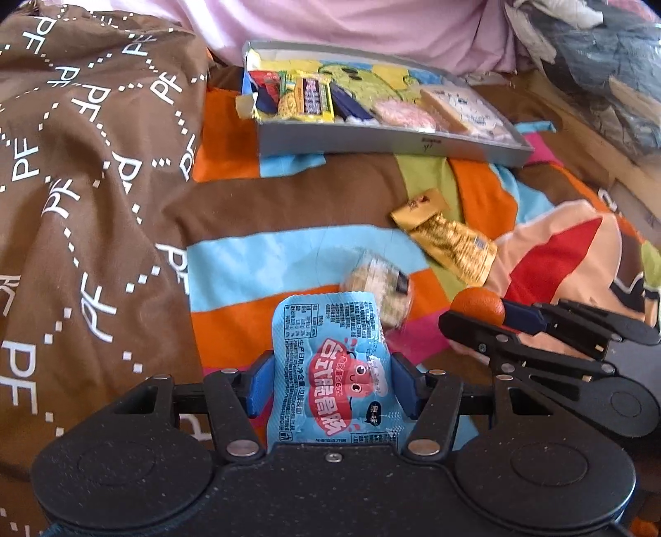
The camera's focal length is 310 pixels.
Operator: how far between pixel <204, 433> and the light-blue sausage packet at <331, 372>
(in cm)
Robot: About 6.9 cm, straight-line.
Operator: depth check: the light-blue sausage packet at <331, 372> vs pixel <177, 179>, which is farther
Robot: Pixel <177, 179> is further away.
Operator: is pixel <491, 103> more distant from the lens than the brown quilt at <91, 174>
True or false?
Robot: true
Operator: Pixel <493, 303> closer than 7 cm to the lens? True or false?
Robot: false
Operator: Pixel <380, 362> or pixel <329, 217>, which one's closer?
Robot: Pixel <380, 362>.
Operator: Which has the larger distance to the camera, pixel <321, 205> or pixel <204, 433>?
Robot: That's pixel <321, 205>.
